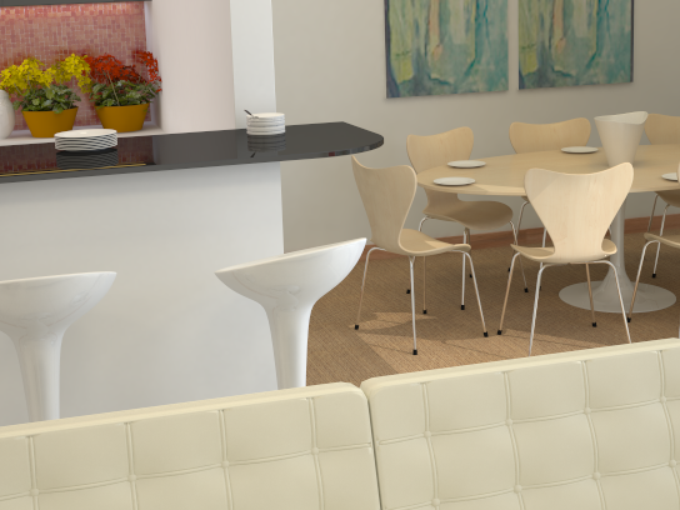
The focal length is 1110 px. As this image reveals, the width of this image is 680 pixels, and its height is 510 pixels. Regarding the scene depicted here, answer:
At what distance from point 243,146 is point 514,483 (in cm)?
170

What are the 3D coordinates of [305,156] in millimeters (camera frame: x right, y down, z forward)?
(-109, -310, 3475)

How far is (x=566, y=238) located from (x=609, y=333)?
732mm

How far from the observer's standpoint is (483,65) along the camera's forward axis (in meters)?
7.03

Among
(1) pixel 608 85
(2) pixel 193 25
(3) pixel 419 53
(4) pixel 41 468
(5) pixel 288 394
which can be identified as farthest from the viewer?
(1) pixel 608 85

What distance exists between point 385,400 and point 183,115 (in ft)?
10.9

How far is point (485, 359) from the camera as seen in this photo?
205 inches

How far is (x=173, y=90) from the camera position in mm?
5565

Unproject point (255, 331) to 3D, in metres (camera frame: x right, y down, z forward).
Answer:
(-0.28, 0.25, 3.67)

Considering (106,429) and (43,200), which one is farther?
(43,200)

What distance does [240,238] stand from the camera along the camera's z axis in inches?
141

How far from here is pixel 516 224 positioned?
7367 mm

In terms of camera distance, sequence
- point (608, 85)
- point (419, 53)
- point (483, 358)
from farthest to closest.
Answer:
point (608, 85)
point (419, 53)
point (483, 358)

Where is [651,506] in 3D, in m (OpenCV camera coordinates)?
(0.66, 0.53, 2.42)

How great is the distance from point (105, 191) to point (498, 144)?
13.8ft

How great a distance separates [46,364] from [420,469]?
127 cm

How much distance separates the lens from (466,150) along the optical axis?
6.41 m

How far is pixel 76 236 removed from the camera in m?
3.42

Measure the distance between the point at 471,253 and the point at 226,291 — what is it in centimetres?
381

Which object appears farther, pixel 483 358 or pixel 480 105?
pixel 480 105

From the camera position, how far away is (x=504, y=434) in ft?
7.69

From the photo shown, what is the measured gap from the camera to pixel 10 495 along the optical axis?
2067 mm
